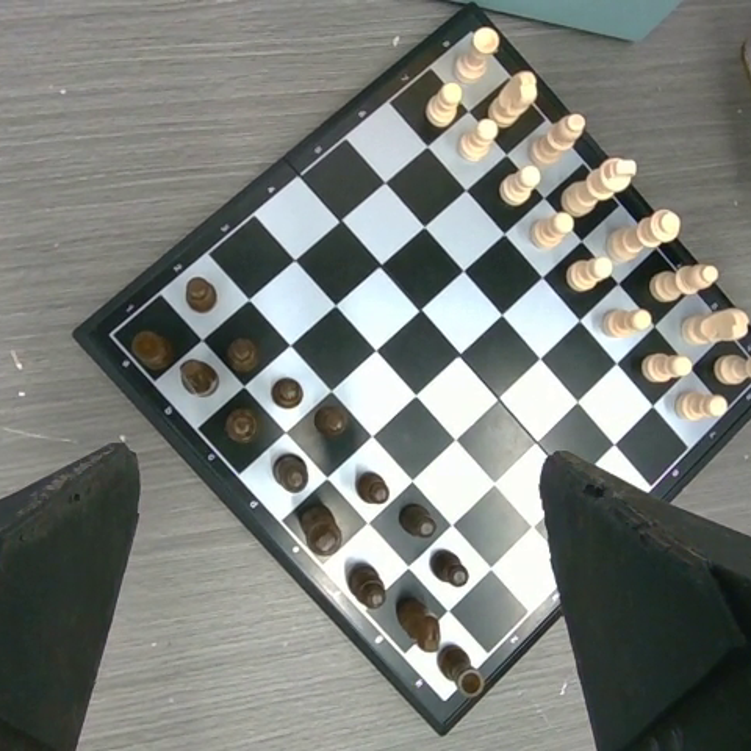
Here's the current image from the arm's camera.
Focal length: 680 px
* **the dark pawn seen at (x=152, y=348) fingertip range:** 18.6 centimeters
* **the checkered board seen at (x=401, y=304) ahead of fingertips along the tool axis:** 17.8 centimeters
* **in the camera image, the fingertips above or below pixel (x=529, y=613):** above
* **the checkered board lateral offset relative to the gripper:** right by 3.0 centimeters
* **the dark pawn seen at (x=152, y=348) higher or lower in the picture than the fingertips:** higher
